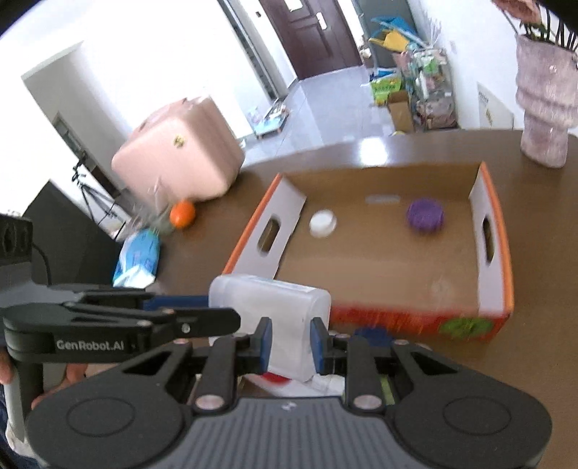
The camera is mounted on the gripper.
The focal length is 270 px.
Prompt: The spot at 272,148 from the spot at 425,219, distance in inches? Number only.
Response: 97.1

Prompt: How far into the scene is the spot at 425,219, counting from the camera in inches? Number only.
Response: 12.9

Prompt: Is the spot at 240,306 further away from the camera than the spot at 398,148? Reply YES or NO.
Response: NO

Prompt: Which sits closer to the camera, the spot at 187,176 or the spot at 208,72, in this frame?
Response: spot at 187,176

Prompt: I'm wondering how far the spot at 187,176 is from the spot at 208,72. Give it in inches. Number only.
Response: 94.0

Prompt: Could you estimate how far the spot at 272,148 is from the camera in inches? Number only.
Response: 99.2

